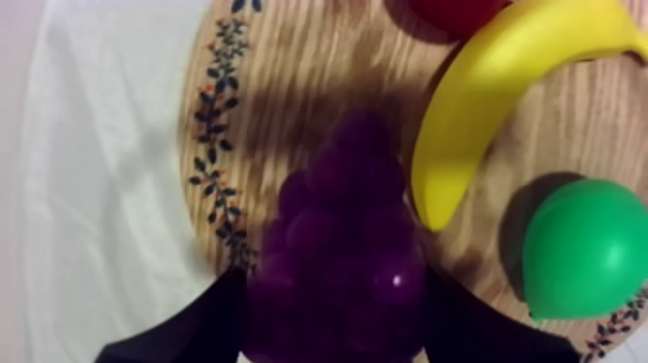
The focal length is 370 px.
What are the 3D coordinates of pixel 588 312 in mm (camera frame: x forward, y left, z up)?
(135, -124, -60)

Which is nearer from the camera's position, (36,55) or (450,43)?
(450,43)

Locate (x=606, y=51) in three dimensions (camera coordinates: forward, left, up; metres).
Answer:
(0.131, -0.135, 0.064)

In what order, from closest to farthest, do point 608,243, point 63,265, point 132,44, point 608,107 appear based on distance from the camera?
point 608,243
point 608,107
point 132,44
point 63,265

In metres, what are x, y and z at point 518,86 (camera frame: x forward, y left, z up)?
(0.141, -0.084, 0.042)

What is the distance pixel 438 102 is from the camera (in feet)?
0.515

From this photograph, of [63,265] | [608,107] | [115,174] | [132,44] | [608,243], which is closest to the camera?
[608,243]

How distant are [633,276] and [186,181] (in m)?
0.247

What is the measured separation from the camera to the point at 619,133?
0.157 meters

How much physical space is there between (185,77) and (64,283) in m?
0.267

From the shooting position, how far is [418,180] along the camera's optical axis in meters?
0.172

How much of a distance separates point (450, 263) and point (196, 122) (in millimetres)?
169

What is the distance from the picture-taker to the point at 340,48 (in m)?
0.182

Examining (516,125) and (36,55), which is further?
(36,55)

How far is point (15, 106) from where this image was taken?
0.834ft

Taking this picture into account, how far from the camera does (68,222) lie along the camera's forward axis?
0.275m

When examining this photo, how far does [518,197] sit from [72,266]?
1.211ft

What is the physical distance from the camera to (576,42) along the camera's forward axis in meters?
0.129

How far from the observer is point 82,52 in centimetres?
22.3

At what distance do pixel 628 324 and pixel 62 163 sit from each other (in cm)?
45.2

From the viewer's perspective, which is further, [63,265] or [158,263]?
[63,265]

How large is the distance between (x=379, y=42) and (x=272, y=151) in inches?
3.22

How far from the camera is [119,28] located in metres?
0.211
